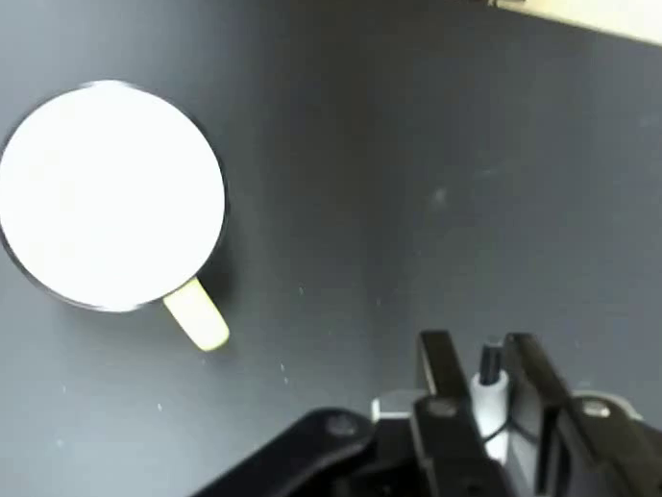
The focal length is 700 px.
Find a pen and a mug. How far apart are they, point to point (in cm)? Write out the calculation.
Pen: pixel (490, 401), depth ≈ 15.9 cm
Mug: pixel (110, 197), depth ≈ 30.2 cm
Gap across the image ≈ 15.1 cm
Depth gap = 30.2 - 15.9 = 14.3 cm
Straight-line distance = √(gap across the image² + depth gap²) = √(15.1² + 14.3²) = 20.8 cm
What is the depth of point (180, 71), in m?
0.385
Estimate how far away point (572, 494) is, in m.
0.124
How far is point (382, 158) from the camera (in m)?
0.410
